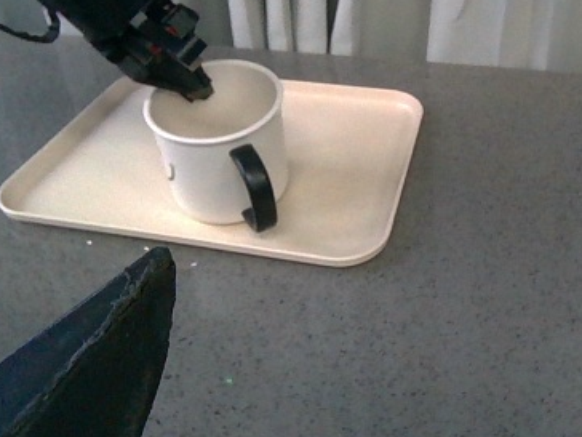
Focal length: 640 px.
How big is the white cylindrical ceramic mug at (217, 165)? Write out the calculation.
Physical size ≈ 12.1 cm
Endpoints: (210, 62), (222, 222)
Size in the image = √((222 - 210)² + (222 - 62)²) = 160 px
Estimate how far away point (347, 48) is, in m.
0.71
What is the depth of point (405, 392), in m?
0.35
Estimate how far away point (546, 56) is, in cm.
66.8
